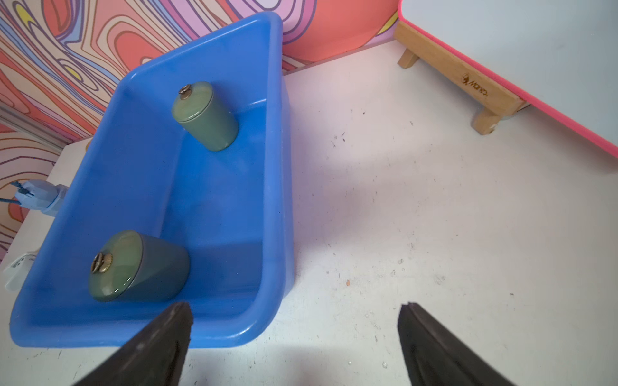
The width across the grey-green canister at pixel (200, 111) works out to 74 millimetres.
